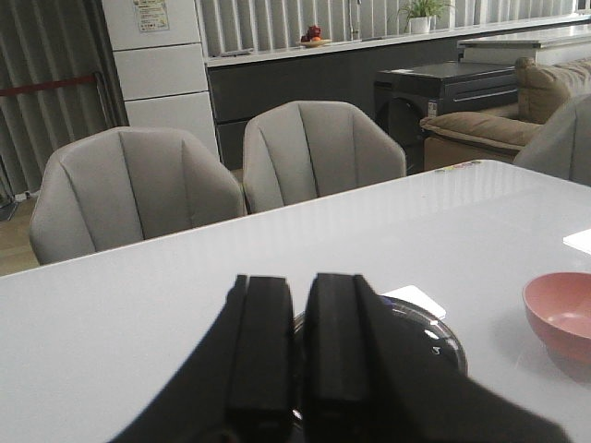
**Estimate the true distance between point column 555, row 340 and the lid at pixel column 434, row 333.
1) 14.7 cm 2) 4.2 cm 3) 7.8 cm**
1

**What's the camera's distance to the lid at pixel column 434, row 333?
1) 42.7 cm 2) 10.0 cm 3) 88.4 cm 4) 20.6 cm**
1

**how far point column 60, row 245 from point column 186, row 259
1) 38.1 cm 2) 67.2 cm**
1

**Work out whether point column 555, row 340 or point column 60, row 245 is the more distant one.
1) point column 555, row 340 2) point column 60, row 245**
2

